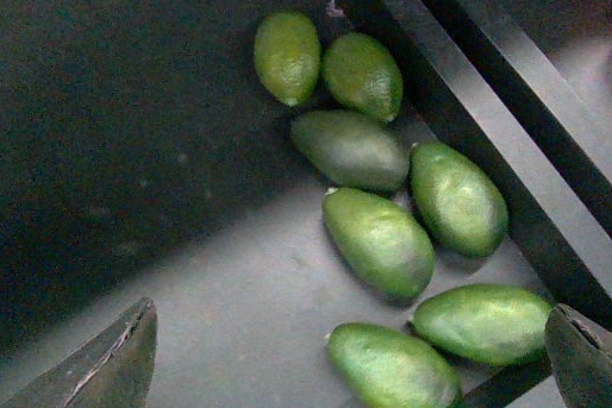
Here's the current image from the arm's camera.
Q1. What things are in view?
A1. Green oval fruits, dark surface, gripper fingers

Q2. The avocados seen at (380, 240), length end to end in cm?
A2. 9.7 cm.

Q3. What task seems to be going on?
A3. Picking up green fruit

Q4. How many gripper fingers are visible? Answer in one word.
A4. Two

Q5. 3 cm wide hole, the avocados seen at (380, 240) pass or not
A5. Nope.

Q6. Tell me the distance from the viewpoint to the avocados seen at (380, 240). Answer in cm.
A6. 32.6 cm.

